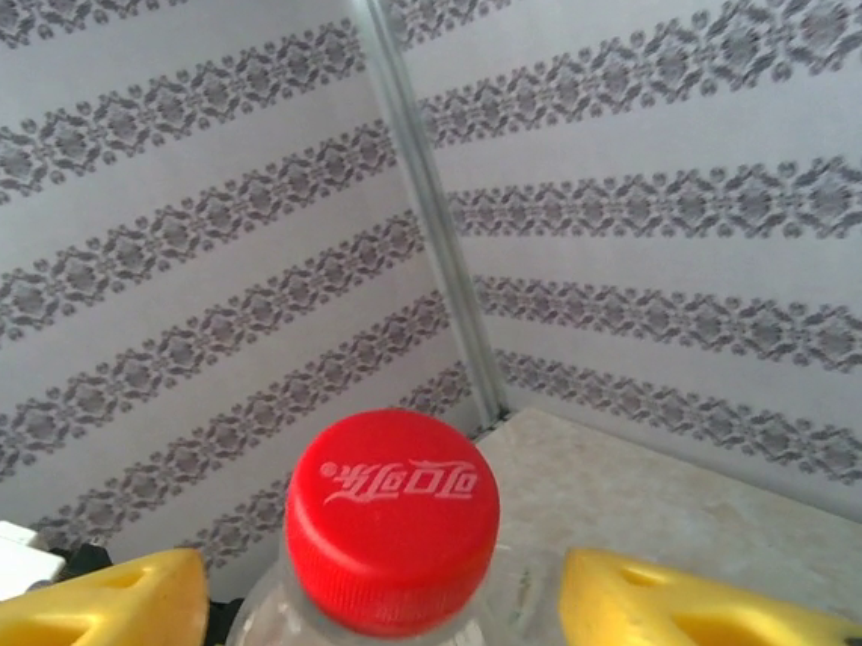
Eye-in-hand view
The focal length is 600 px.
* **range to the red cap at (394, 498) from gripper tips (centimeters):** 2.2
